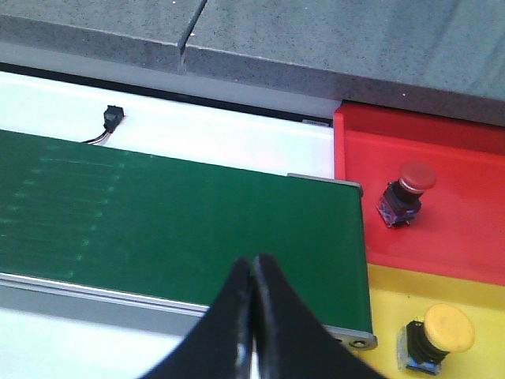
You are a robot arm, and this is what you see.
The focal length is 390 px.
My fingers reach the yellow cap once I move 14.7 centimetres right, 13.6 centimetres down and 13.2 centimetres forward.
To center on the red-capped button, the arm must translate right.
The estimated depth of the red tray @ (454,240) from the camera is 43.4 centimetres.
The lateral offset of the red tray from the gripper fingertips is 22.6 centimetres right.
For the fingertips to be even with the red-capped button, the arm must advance 26.8 centimetres.
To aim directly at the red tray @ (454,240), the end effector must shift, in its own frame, down.
